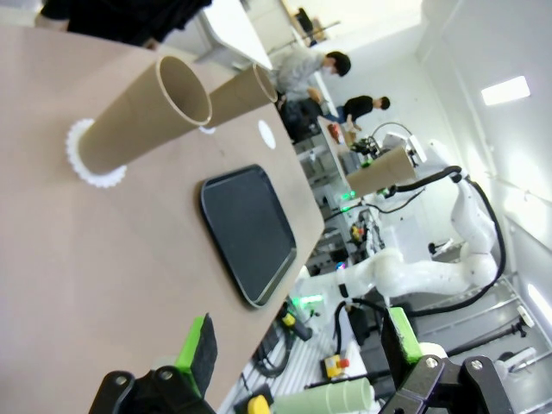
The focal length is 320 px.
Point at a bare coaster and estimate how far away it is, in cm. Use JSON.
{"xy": [266, 134], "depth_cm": 98.1}
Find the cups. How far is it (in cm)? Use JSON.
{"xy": [142, 112], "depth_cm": 27.9}
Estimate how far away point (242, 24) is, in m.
1.243
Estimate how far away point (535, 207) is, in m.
2.502
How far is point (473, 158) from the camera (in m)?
3.958
